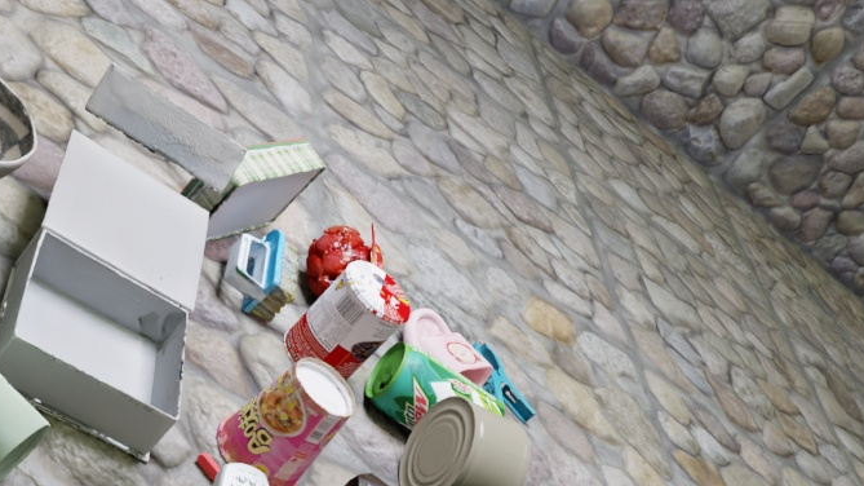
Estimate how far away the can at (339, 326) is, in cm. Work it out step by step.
Edge pixels: (381, 268), (294, 362)
True size across the line of sight ≈ 13.9 cm
Size in pixels = √((381 - 294)² + (362 - 268)²) = 128 px
Focal length ≈ 1190 px
Depth = focal length × true size / size in pixels = 1190 × 13.9 / 128 = 129.2 cm
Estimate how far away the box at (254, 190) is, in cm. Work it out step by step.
Edge pixels: (205, 236), (325, 166)
True size across the line of sight ≈ 15.7 cm
Size in pixels = √((325 - 205)² + (236 - 166)²) = 139 px
Depth = focal length × true size / size in pixels = 1190 × 15.7 / 139 = 134.4 cm
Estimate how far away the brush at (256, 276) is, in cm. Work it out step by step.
Edge pixels: (268, 231), (268, 322)
True size across the line of sight ≈ 10.2 cm
Size in pixels = 322 - 231 = 91 px
Depth = focal length × true size / size in pixels = 1190 × 10.2 / 91 = 133.4 cm
